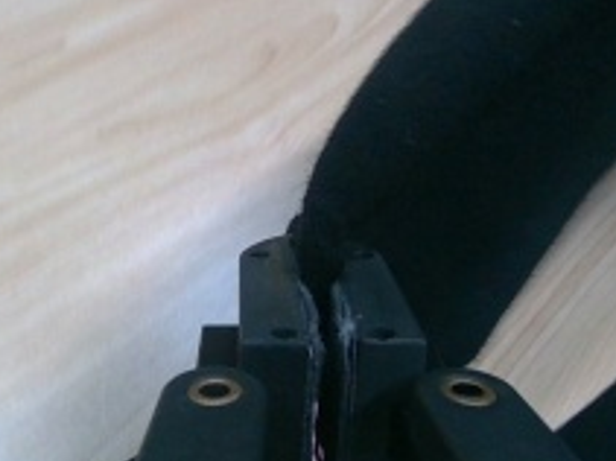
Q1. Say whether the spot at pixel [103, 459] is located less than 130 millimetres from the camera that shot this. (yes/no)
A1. no

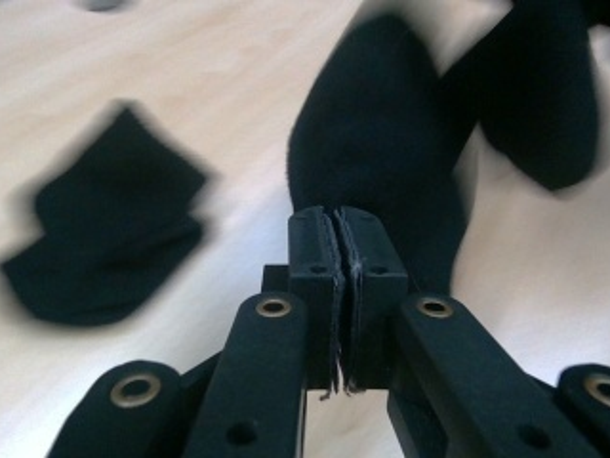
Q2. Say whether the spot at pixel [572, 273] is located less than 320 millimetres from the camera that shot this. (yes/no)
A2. yes

